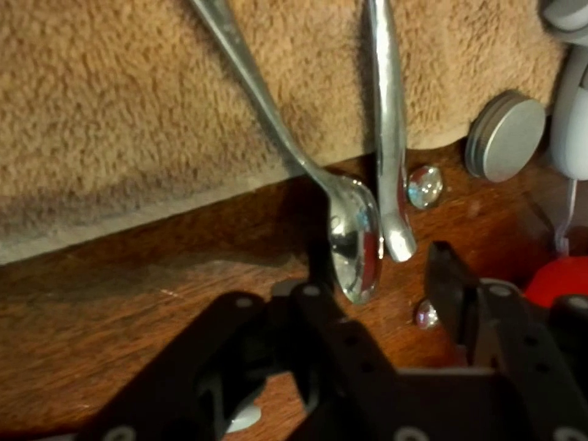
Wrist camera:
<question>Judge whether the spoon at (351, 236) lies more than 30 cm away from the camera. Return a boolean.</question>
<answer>false</answer>
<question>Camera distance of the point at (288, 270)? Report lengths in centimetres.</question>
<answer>~17.9 cm</answer>
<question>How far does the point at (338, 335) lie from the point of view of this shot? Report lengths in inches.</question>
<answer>~3.8 in</answer>
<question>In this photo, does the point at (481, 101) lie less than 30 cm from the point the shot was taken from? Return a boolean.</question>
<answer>true</answer>
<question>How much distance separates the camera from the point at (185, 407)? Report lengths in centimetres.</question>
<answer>~8.4 cm</answer>
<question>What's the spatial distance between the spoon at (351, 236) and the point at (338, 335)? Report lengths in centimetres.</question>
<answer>~7.7 cm</answer>
